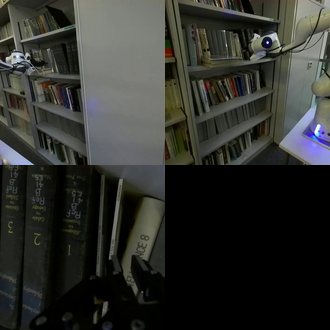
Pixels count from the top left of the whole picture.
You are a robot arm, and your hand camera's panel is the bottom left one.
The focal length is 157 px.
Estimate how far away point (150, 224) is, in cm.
26.6
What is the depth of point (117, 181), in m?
0.254
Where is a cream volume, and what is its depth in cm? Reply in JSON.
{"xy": [144, 224], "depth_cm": 26.8}
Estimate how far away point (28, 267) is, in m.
0.233
